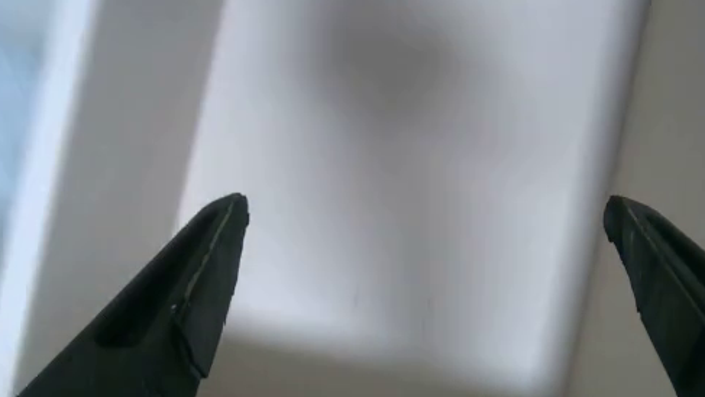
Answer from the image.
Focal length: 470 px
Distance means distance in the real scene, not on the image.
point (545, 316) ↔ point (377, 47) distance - 24.0 cm
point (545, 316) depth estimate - 34.6 cm
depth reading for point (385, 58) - 35.4 cm
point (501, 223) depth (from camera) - 34.7 cm
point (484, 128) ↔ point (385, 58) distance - 8.9 cm
